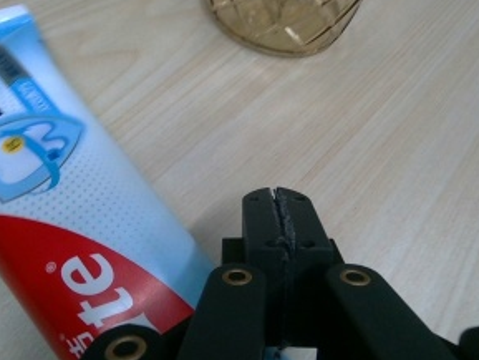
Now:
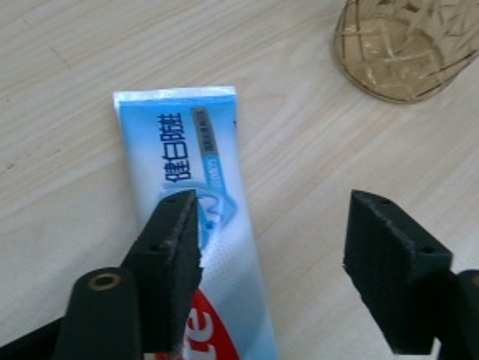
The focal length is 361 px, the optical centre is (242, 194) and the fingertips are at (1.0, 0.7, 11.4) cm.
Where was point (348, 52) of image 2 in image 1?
out of view
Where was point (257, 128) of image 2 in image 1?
[96, 92]
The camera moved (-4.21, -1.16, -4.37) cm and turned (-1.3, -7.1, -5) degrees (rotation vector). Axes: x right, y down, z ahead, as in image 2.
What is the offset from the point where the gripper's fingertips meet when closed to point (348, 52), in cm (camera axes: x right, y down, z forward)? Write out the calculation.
Same point in image 1: out of view, so can't triangulate
Estimated depth ~ 19.2 cm
Right of the camera = (x - centre x) * depth / focal length = (348 - 242) * 19.2 / 361 = 5.6 cm
Down from the camera = (y - centre y) * depth / focal length = (52 - 194) * 19.2 / 361 = -7.6 cm
From the fingertips = (right, down, depth) - fingertips = (5.6, -7.6, 19.2) - (1.0, 0.7, 11.4) = (4.6, -8.3, 7.8) cm
Between the fingers? no
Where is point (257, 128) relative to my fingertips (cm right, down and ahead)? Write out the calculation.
Same point in image 1: (96, 92)
Lens distortion: small
Without the rotation = (96, 92) rotated by (1.3, 7.1, 5) degrees = (154, 77)
Parallax in x = 154 - 257 = -103 px
Pixels from centre = 154 - 242 = -88 px
Depth = (focal length * move right - pixels from centre * move ahead) / parallax = (361 * (-4.21) - (-88) * (-4.37)) / (-103) = (-1519.81 - 384.56) / (-103) = -1904.37 / (-103) = 18.5 cm
Right of the camera = (x - centre x) * depth / focal length = (257 - 242) * 18.5 / 361 = 0.8 cm
Down from the camera = (y - centre y) * depth / focal length = (128 - 194) * 18.5 / 361 = -3.4 cm
From the fingertips = (right, down, depth) - fingertips = (0.8, -3.4, 18.5) - (1.0, 0.7, 11.4) = (-0.2, -4.1, 7.1) cm
Between the fingers? no
